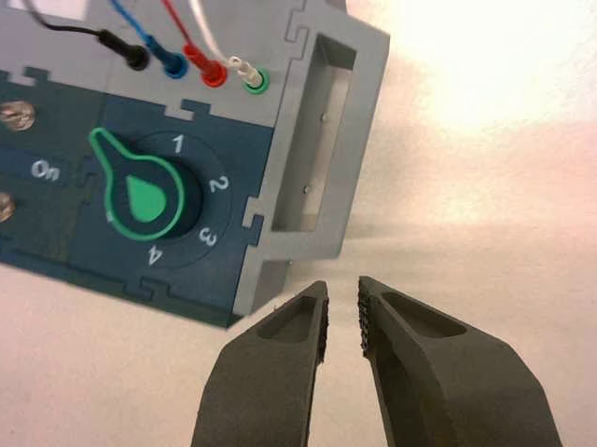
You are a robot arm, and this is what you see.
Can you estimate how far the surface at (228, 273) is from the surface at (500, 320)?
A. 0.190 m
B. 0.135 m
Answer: A.
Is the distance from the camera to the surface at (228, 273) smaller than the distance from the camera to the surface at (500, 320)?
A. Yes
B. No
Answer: A.
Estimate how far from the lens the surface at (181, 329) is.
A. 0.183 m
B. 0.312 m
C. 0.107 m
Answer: B.
